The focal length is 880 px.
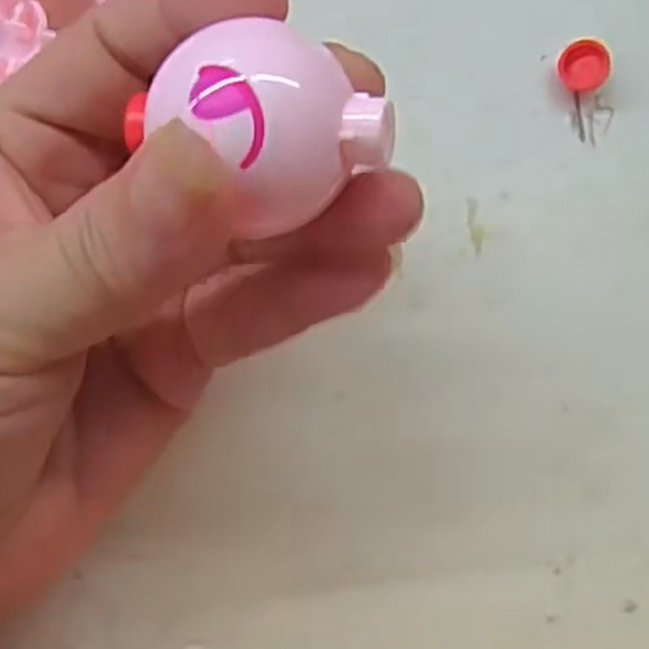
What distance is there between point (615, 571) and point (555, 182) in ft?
0.318

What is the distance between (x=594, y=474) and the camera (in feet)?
0.732

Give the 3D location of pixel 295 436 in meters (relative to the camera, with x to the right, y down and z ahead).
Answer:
(-0.007, 0.027, 0.219)

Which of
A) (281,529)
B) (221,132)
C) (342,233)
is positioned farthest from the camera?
(281,529)

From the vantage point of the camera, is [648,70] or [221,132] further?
[648,70]

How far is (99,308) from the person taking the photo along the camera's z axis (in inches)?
5.17

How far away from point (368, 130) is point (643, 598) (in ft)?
0.492

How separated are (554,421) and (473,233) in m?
0.051

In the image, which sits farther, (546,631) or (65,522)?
(546,631)

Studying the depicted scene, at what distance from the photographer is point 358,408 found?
0.220 meters

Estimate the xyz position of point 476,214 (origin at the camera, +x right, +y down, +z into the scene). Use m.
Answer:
(0.038, -0.028, 0.222)

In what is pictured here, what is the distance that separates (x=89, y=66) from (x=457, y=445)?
12.6cm

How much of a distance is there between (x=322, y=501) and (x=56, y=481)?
0.075 m

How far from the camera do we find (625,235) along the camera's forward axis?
0.736 feet

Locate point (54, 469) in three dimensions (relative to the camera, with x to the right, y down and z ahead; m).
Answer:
(-0.051, 0.027, 0.165)

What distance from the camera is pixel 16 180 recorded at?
0.502 feet

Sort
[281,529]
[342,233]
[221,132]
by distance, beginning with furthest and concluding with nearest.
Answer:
[281,529], [342,233], [221,132]

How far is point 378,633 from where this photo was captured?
0.218m

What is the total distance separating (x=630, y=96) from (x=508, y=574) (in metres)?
0.124

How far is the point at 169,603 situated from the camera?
8.44 inches

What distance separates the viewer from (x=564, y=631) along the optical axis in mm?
222

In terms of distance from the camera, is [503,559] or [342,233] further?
[503,559]

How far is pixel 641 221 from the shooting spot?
0.224m
